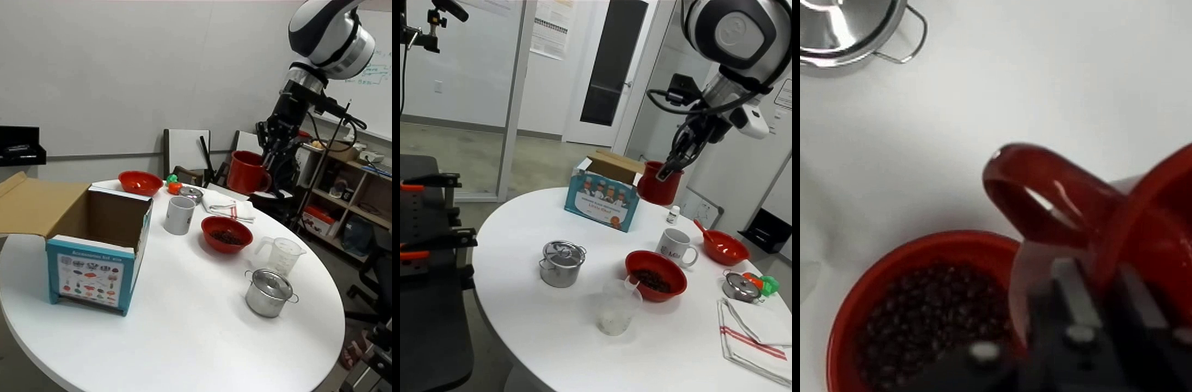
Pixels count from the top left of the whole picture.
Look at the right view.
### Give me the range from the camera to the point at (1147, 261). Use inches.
9.4in

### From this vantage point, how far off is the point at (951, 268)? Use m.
0.434m

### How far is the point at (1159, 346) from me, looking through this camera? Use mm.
129mm

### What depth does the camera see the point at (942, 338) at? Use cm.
43.0cm

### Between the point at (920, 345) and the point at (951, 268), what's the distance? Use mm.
54mm

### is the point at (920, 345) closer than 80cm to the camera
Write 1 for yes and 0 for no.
1

